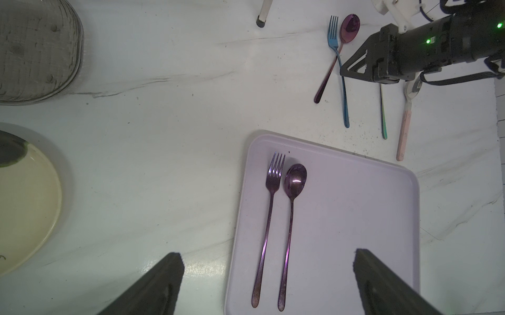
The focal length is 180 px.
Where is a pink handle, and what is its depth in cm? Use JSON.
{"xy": [405, 121], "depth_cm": 40.1}
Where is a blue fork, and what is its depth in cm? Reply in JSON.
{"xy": [334, 21], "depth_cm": 37.0}
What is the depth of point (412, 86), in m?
0.420
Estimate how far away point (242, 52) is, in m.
0.300
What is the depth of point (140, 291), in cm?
7.1
